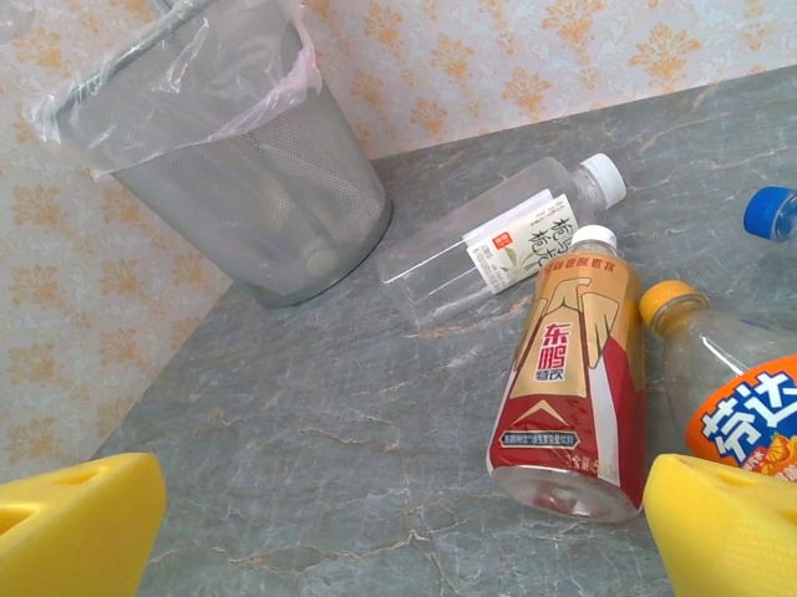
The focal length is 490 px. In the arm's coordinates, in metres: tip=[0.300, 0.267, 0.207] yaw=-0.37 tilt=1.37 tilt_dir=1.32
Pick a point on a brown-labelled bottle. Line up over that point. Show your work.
Brown-labelled bottle: pixel (570, 373)
Spot straight below the gripper: below the image
Offset right in the image ~ 0.024 m
Offset up in the image ~ 0.111 m
Image right, in the arm's axes = (cos(yaw), sin(yaw)) = (cos(-0.37), sin(-0.37)) = (0.932, -0.362)
Image up, in the arm's axes = (-sin(yaw), cos(yaw)) = (0.362, 0.932)
Move = offset right * image right + offset up * image up = 0.024 * (0.932, -0.362) + 0.111 * (0.362, 0.932) = (0.063, 0.095) m
Target = tip + move = (0.300, 0.267) + (0.063, 0.095) = (0.363, 0.362) m
Length of the move = sqrt(0.063**2 + 0.095**2) = 0.114 m
Lined up to begin with (within 0.02 m)? 0.114 >= 0.02, so no
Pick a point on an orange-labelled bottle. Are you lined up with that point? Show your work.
Orange-labelled bottle: pixel (735, 399)
Spot straight below the gripper: below the image
Offset right in the image ~ 0.081 m
Offset up in the image ~ 0.072 m
Image right, in the arm's axes = (cos(yaw), sin(yaw)) = (cos(-0.37), sin(-0.37)) = (0.932, -0.362)
Image up, in the arm's axes = (-sin(yaw), cos(yaw)) = (0.362, 0.932)
Move = offset right * image right + offset up * image up = 0.081 * (0.932, -0.362) + 0.072 * (0.362, 0.932) = (0.102, 0.038) m
Target = tip + move = (0.300, 0.267) + (0.102, 0.038) = (0.402, 0.305) m
Length of the move = sqrt(0.102**2 + 0.038**2) = 0.109 m
Lined up (within 0.02 m)? 0.109 >= 0.02, so no
